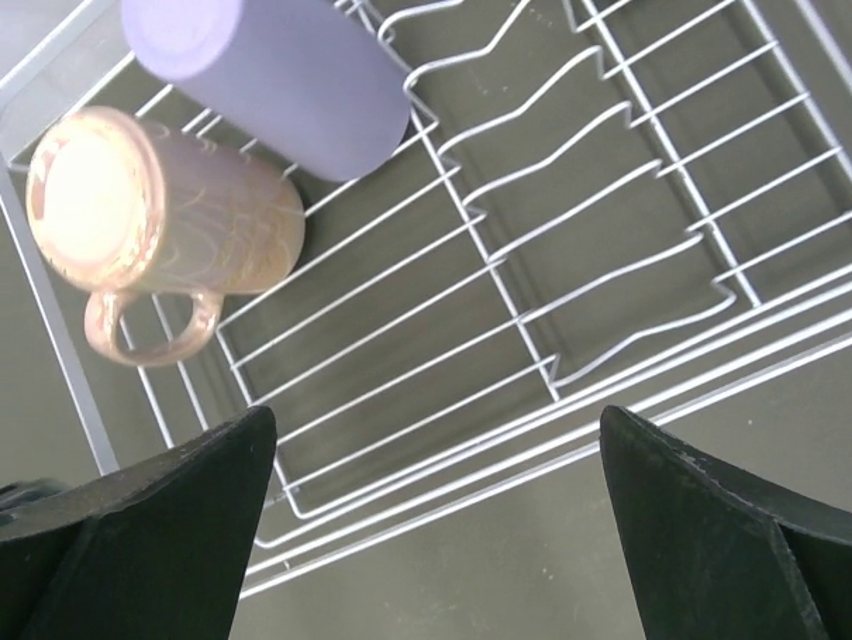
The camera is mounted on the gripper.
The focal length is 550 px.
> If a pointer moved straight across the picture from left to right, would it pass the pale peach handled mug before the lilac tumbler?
yes
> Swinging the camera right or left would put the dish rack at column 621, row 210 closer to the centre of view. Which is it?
right
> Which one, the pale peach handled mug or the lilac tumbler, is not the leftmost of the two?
the lilac tumbler
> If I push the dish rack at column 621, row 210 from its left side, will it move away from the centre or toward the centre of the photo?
away from the centre
